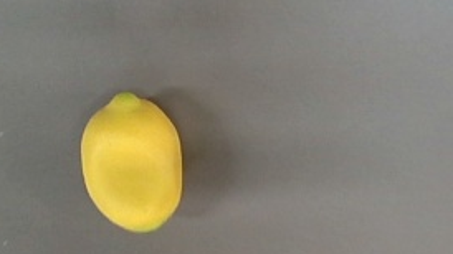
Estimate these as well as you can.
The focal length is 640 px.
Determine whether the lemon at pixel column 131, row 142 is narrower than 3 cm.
No.
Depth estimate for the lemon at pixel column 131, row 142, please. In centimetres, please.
38.0 cm, roughly.
